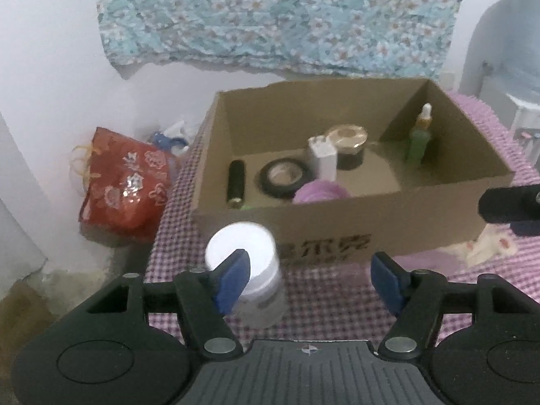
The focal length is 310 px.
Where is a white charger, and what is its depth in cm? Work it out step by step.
Pixel: (322, 153)
Endpoints: (322, 135), (322, 179)
Span in pixels = 179 - 135 = 44 px
True span ~ 5.6 cm
Depth = focal length * true span / span in pixels = 310 * 5.6 / 44 = 39.5 cm
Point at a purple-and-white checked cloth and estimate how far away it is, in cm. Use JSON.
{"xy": [333, 302], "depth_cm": 29.3}
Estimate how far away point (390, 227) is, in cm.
28.6
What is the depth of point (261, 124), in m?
0.415
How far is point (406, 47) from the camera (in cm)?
94.2
